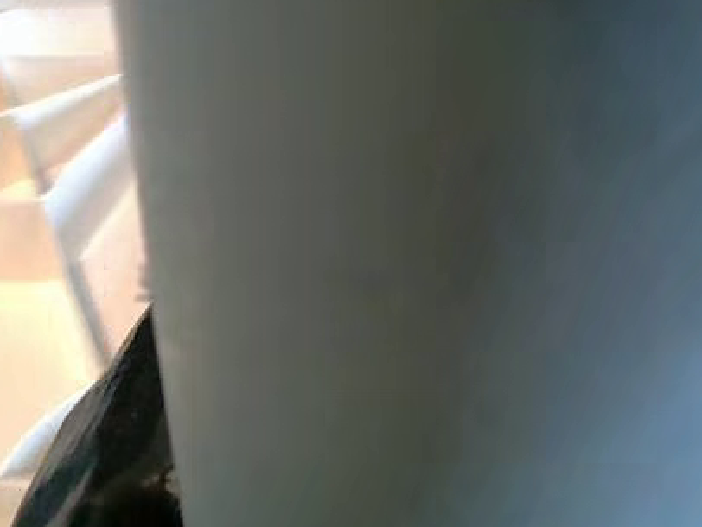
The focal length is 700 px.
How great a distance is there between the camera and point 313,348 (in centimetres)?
6.2

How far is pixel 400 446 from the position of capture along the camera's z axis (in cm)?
6.4

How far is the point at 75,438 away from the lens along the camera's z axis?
0.07 m

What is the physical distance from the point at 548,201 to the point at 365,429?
26mm

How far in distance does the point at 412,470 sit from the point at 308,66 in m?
0.04

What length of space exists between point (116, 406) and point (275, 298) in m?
0.02

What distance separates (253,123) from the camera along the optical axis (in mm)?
55

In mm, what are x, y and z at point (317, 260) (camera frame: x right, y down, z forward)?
(-3, 0, 59)

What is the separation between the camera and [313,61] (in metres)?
0.05

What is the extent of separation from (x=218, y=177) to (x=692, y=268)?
4.0cm

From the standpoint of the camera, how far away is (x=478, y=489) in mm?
65

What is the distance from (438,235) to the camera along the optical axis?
5.5 cm

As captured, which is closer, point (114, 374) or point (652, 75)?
point (652, 75)

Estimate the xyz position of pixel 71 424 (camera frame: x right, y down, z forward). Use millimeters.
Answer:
(-28, 16, 70)

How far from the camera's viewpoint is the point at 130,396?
0.221 ft

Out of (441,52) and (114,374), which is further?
(114,374)

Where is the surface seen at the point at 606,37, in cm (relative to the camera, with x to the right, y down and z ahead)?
(1.8, -1.6, 4.8)

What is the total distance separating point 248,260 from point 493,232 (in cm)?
2.2

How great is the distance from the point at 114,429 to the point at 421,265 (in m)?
0.03

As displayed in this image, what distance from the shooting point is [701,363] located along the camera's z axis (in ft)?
0.20

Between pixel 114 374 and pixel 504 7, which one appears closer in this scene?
pixel 504 7
